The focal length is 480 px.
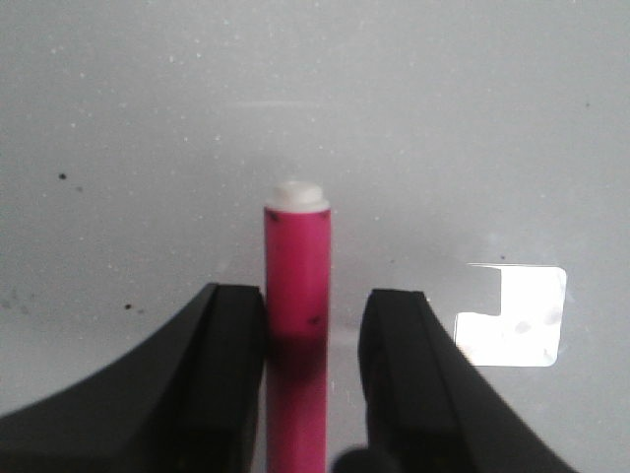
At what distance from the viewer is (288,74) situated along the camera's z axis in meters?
0.12

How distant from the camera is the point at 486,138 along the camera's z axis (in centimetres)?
12.2

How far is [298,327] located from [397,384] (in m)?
0.04

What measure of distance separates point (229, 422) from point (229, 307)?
0.03 metres

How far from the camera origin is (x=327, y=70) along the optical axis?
0.387ft

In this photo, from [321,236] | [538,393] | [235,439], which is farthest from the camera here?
[538,393]

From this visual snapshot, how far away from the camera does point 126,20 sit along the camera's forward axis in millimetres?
115

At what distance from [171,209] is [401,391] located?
73 mm

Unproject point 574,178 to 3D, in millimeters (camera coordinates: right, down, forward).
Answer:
(66, -9, 124)

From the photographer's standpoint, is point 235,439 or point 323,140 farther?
point 323,140

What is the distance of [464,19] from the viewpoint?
11.7 cm

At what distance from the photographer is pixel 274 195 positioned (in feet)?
0.36

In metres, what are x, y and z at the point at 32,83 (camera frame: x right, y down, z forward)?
(-0.068, -0.031, 0.117)

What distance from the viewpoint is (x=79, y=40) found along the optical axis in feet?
0.38

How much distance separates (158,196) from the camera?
122mm

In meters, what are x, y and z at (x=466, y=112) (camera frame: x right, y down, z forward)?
(0.037, -0.025, 0.120)

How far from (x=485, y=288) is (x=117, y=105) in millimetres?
104

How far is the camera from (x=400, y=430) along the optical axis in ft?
0.23

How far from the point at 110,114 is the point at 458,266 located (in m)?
0.10

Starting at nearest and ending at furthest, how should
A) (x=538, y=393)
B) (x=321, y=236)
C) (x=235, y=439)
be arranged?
(x=235, y=439)
(x=321, y=236)
(x=538, y=393)

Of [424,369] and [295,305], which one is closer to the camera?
[424,369]

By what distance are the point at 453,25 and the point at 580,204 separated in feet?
0.18
